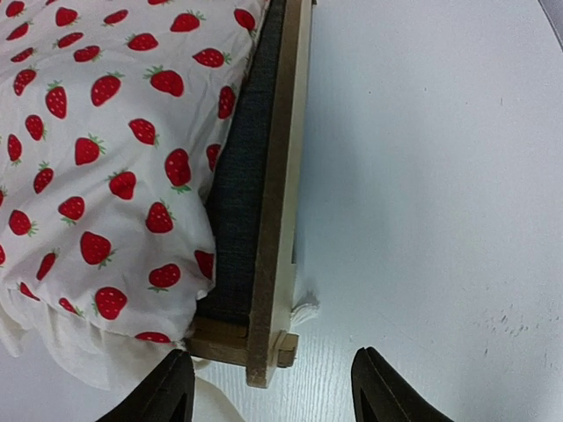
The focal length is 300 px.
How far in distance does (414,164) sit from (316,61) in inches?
5.24

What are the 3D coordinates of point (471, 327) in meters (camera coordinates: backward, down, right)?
(-0.209, 0.099, 0.168)

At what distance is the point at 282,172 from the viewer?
0.447 ft

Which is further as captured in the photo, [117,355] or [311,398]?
[311,398]

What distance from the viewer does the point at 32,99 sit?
0.120 meters

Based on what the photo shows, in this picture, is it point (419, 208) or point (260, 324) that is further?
point (419, 208)

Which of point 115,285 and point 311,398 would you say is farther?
point 311,398

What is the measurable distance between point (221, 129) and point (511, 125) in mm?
274

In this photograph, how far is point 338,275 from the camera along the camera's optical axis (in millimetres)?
233

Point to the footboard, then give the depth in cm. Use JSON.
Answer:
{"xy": [281, 158], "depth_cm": 13.7}

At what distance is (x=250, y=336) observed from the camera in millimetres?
128

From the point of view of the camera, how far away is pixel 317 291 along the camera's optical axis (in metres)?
0.233

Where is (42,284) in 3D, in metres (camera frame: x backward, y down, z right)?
(-0.127, 0.039, -0.126)

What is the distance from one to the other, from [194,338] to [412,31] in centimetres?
33.1

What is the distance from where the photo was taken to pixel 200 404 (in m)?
0.232

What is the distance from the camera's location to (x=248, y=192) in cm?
16.1

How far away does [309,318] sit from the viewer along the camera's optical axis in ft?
0.755

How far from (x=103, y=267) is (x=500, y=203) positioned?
300 mm
